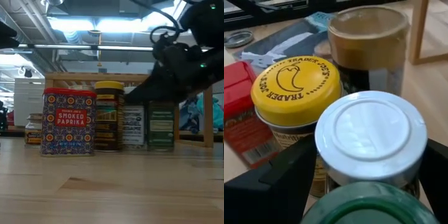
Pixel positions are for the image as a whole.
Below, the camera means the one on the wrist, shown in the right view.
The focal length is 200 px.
Query: Tell me the end-effector-frame translation to the white-lid jar at pixel <360, 124>. Use a full sentence.
Result: To bring the fingertips to the white-lid jar at pixel <360, 124>, the gripper must move 0.5 cm to the left, 2.2 cm up and 2.1 cm back.
Query: TCP to the yellow-lid jar at pixel <296, 87>, side/vertical/depth components? Use a full sentence.
Result: The hand-frame displacement from the fingertips to the yellow-lid jar at pixel <296, 87> is 3.9 cm to the left, 2.8 cm up and 1.6 cm forward.
Query: Report the depth value at the green-lid jar at pixel <366, 211>. Use a full sentence.
Result: The range from the camera to the green-lid jar at pixel <366, 211> is 6.1 cm.
Query: How far left or right of the fingertips is the green-lid jar at pixel <366, 211>? Use a full sentence.
Result: The left-right offset of the green-lid jar at pixel <366, 211> with respect to the end effector is 0.5 cm to the left.
